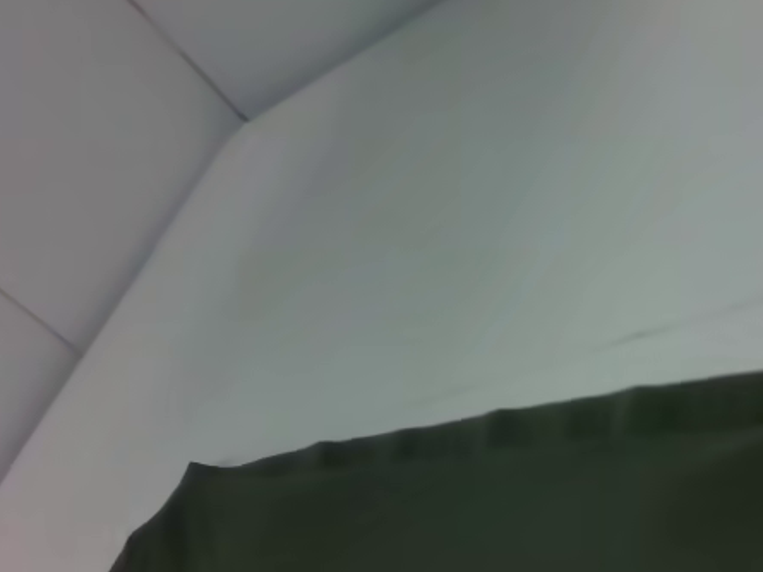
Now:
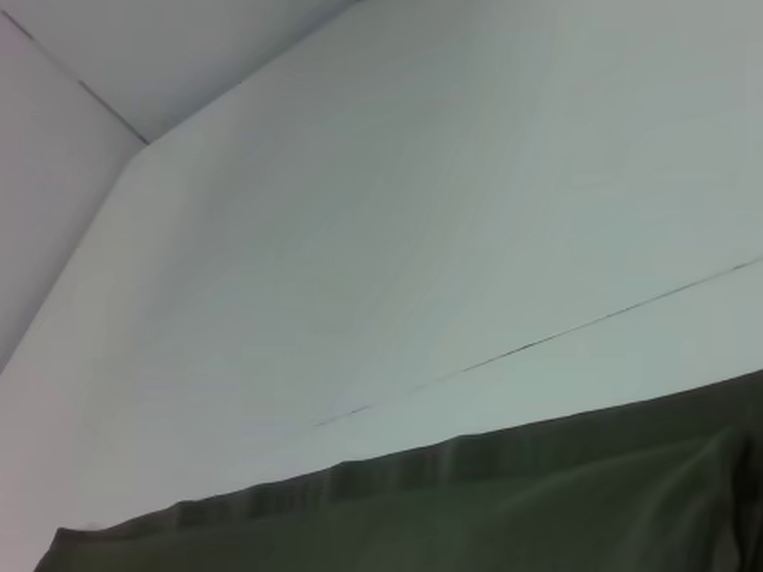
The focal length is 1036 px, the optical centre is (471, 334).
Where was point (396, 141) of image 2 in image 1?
[505, 124]
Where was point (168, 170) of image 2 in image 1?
[268, 147]
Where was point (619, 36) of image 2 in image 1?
[751, 23]
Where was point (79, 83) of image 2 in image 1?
[185, 56]
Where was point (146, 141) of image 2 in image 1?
[246, 118]
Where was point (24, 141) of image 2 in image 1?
[129, 111]
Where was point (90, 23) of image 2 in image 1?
out of view
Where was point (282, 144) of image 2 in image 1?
[384, 125]
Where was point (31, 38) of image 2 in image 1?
[142, 10]
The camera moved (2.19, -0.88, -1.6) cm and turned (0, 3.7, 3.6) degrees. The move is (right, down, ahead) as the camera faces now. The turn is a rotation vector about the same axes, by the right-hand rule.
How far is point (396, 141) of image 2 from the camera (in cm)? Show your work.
Same point in image 1: (505, 124)
Lens distortion: small
With the camera's turn undone = (505, 124) rotated by (0, -3.7, -3.6) degrees = (425, 124)
Parallax in x = 425 - 396 = 29 px
Pixels from centre = 425 - 471 = -46 px
Depth = (focal length * move right - pixels from centre * move ahead) / parallax = (1036 * 2.19 - (-46) * (-1.6)) / 29 = (2268.84 - 73.6) / 29 = 2195.24 / 29 = 75.7 cm
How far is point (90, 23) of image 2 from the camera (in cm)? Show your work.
Same point in image 1: out of view, so can't triangulate
Depth by eye ~ 117.0 cm
